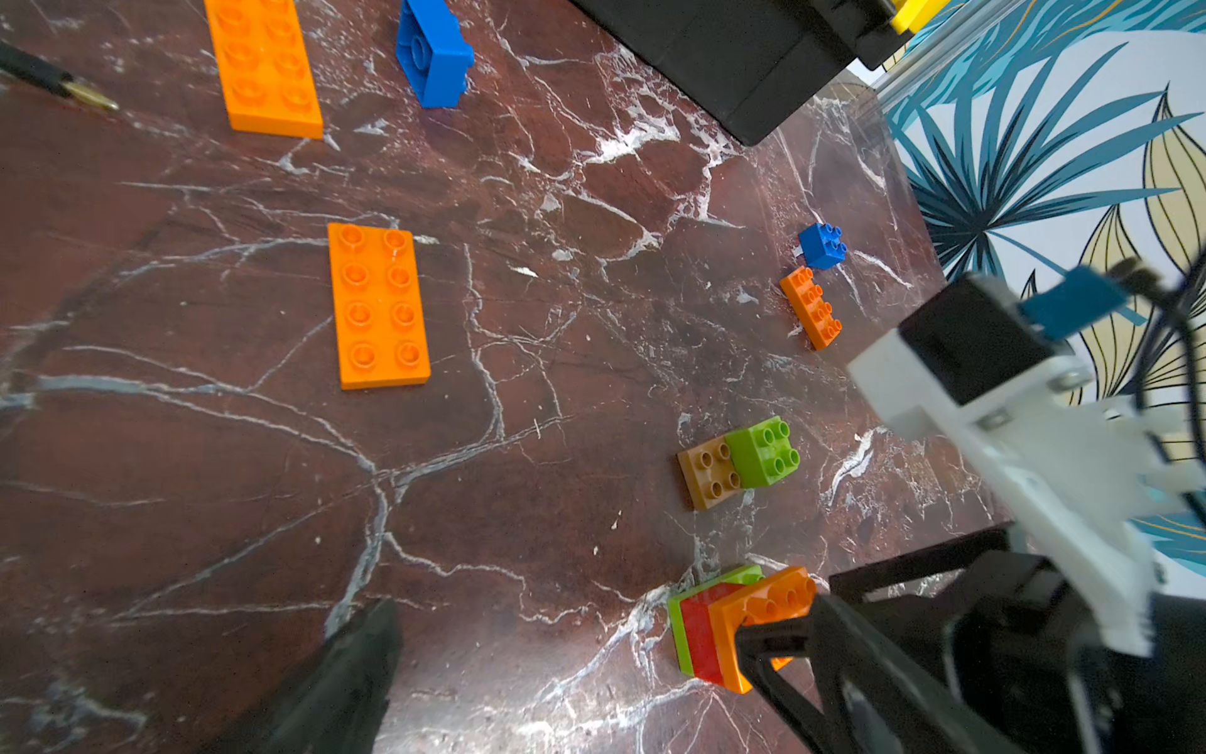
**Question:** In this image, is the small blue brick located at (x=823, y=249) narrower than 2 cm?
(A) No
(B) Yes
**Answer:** A

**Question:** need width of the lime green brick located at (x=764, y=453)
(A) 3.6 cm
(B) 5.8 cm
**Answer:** A

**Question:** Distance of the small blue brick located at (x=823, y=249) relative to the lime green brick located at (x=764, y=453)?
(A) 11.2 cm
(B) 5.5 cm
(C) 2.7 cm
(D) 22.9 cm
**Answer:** D

